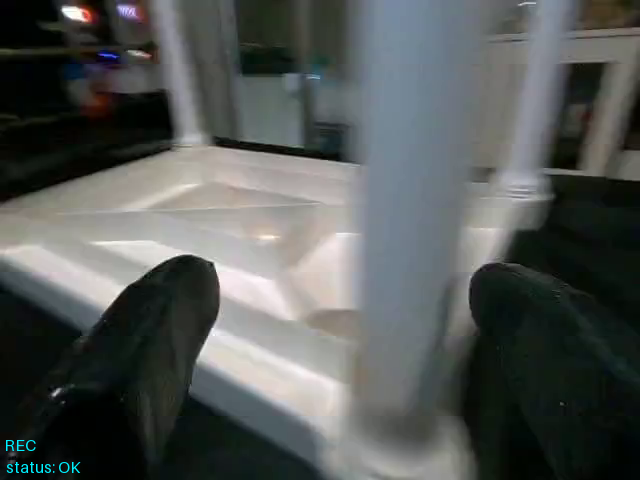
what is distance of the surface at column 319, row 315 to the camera 278mm
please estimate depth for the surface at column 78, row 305 290mm
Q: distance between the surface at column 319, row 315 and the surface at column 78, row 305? 177mm
